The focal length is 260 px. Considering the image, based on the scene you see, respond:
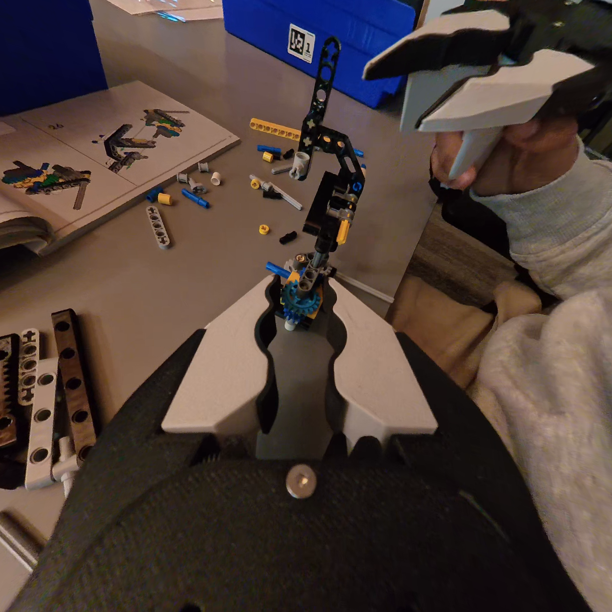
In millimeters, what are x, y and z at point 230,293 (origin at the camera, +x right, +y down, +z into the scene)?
(-50, -8, 170)

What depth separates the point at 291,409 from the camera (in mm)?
143

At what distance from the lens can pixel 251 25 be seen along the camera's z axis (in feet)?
1.21

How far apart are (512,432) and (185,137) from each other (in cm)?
32.7

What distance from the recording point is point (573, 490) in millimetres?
108

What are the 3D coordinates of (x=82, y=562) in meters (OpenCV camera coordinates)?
(-0.037, 0.042, 0.042)

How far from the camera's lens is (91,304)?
5.73 inches

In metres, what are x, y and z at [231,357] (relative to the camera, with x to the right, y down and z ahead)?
(-0.024, 0.017, 0.083)

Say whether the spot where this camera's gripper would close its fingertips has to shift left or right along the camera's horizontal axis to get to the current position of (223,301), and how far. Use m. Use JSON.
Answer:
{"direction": "left", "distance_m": 0.053}

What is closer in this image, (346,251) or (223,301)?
(223,301)

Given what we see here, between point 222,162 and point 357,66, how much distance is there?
0.860 feet

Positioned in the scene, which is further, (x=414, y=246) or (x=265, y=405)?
(x=414, y=246)

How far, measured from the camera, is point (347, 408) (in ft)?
0.23

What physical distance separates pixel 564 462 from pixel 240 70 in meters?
0.48

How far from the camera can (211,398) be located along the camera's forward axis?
7.0cm

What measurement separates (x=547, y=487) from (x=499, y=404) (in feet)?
0.14

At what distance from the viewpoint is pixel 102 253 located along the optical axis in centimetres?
16.2

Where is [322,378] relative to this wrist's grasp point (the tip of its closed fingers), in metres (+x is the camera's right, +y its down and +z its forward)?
(0.010, 0.058, 0.003)

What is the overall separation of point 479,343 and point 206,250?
0.22 metres

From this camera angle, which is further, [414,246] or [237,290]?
[414,246]

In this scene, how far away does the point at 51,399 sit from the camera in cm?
11.4

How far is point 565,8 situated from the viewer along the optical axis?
156 millimetres

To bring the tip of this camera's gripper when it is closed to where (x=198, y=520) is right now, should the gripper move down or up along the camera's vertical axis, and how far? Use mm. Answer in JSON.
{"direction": "down", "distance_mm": 52}

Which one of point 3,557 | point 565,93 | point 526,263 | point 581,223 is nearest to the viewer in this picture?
point 3,557

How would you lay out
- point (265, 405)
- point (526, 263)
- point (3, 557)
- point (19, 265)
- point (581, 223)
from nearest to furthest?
point (265, 405)
point (3, 557)
point (19, 265)
point (581, 223)
point (526, 263)

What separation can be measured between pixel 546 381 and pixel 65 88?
41.0 cm

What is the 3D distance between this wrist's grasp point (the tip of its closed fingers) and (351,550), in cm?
12.4
